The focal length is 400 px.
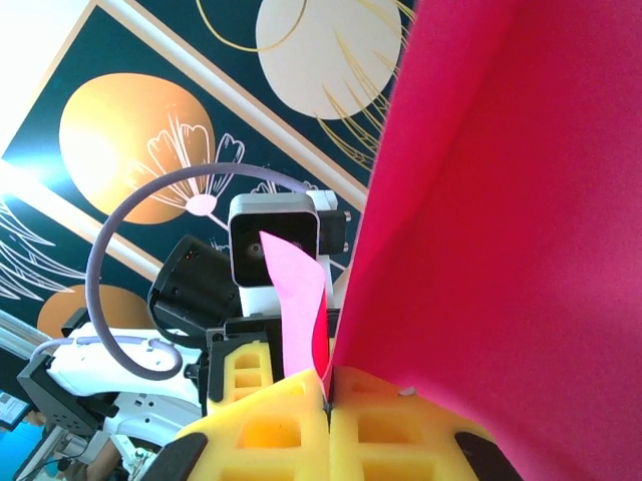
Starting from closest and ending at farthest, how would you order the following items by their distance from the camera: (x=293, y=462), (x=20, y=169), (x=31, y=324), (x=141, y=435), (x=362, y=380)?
(x=293, y=462), (x=362, y=380), (x=141, y=435), (x=20, y=169), (x=31, y=324)

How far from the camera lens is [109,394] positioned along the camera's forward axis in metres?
0.434

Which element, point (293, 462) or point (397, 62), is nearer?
point (293, 462)

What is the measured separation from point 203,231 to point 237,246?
55.9 centimetres

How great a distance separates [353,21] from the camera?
68.0 cm

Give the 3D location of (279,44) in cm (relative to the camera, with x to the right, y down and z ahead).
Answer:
(-7.1, -34.3, 67.5)

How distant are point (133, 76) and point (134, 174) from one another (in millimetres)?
163

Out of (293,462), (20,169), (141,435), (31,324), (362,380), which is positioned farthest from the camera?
(31,324)

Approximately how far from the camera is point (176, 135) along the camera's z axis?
2.263 feet

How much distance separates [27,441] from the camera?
77.9 cm

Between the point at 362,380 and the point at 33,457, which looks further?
the point at 33,457

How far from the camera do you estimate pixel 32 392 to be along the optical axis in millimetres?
403

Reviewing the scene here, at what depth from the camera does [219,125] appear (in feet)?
2.284

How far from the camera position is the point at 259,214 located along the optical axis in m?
0.189

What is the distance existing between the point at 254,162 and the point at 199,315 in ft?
1.611

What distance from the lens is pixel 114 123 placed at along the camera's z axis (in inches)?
26.41

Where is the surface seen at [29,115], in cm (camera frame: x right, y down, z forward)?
(-48.3, -21.4, 65.1)

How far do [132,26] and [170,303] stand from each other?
576 mm

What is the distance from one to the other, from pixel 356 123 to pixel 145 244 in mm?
445

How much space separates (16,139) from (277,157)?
43.6 cm

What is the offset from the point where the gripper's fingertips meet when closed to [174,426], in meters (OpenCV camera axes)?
(-0.169, 0.172, 0.354)

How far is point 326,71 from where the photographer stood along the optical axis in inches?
27.41

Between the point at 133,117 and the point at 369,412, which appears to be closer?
the point at 369,412

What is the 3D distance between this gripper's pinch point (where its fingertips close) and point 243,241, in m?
0.115

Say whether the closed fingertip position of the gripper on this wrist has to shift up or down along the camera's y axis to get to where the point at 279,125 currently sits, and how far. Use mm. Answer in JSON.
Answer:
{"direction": "up", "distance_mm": 248}

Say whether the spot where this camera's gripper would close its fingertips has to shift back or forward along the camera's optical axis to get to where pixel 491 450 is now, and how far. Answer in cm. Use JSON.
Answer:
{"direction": "back", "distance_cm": 3.5}

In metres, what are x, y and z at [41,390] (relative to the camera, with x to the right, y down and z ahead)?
(-0.282, 0.147, 0.396)
